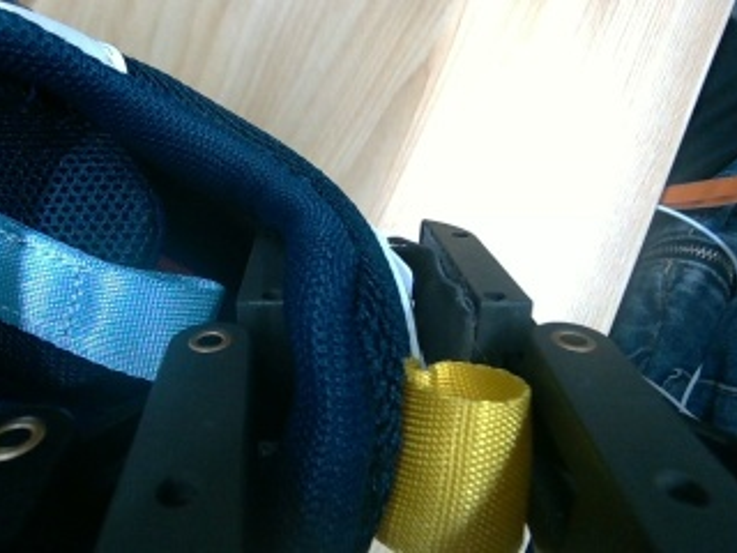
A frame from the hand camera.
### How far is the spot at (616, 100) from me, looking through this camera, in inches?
9.5 in

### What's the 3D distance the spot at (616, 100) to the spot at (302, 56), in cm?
14.7 cm

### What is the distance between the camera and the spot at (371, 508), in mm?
70 mm

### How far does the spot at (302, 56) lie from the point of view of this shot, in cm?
23.2 cm

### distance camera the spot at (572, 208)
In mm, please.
232 mm

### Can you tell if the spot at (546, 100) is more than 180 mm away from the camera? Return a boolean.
true

